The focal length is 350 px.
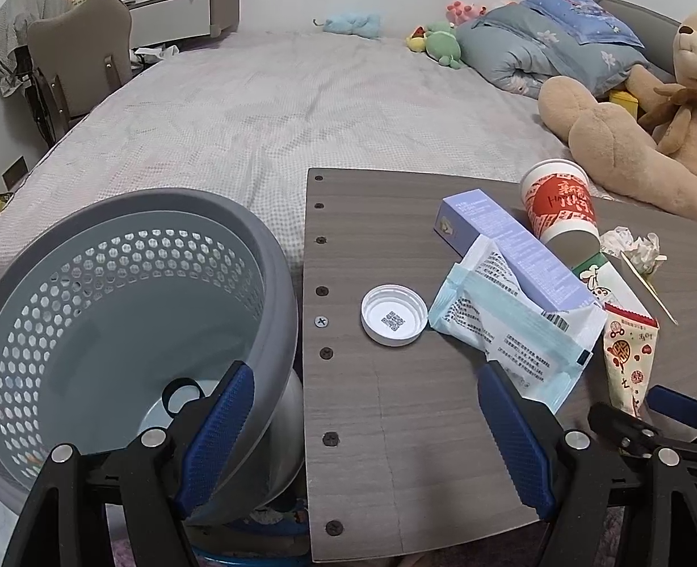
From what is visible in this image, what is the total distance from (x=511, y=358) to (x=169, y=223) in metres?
0.27

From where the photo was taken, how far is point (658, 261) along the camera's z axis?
0.697 feet

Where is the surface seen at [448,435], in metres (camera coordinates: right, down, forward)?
(0.052, 0.081, 0.168)

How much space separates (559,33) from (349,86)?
829 mm

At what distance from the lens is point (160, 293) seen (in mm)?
311

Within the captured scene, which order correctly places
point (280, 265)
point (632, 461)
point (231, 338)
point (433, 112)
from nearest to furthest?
1. point (632, 461)
2. point (280, 265)
3. point (231, 338)
4. point (433, 112)

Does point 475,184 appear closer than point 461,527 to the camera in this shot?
No

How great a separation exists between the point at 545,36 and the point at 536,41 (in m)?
0.04

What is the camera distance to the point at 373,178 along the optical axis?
1.040ft

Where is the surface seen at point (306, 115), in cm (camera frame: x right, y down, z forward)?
(-8.6, -33.0, 62.7)

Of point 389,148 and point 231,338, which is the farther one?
point 389,148

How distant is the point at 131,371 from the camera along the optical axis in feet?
1.10

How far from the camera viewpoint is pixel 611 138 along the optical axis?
497mm

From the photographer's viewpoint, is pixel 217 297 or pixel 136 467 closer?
pixel 136 467

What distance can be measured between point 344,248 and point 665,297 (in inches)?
13.04

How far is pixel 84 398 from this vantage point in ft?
0.88

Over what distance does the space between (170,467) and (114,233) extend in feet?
0.89

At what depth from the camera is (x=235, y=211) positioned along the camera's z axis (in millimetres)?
231

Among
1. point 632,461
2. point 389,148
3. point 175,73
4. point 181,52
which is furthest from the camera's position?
point 181,52

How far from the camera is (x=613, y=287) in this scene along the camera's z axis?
203 millimetres

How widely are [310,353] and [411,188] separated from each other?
18.9 centimetres

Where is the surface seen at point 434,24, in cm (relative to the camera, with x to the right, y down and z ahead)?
(33.5, -105.6, 110.4)

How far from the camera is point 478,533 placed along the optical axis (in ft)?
0.43
